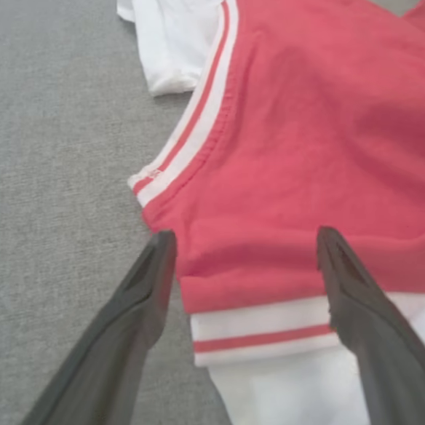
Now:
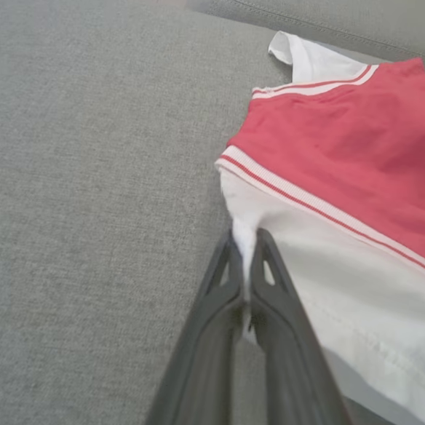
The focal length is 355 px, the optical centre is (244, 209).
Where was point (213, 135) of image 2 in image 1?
[41, 171]
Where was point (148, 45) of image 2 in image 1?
out of view
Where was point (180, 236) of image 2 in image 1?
[4, 352]
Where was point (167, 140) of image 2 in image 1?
out of view
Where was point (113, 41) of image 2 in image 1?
out of view
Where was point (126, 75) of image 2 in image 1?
out of view
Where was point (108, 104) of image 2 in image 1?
out of view
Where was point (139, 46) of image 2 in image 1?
out of view
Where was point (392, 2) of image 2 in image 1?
out of view
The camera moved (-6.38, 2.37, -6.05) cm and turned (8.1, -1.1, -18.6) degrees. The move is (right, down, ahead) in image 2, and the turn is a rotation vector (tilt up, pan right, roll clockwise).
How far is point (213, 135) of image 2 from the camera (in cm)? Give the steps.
Match in image 1: (41, 171)
Lens distortion: small
Corrected for the turn = (41, 171) rotated by (-8.1, 1.1, 18.6) degrees = (67, 161)
Parallax in x = 67 - 213 = -146 px
Pixels from centre = 67 - 244 = -177 px
Depth = (focal length * move right - pixels from centre * move ahead) / parallax = (355 * (-6.38) - (-177) * (-6.05)) / (-146) = (-2264.9 - 1070.85) / (-146) = -3335.75 / (-146) = 22.8 cm
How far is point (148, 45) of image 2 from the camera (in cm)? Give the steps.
Match in image 1: out of view, so can't triangulate
Estimated depth: about 28.5 cm
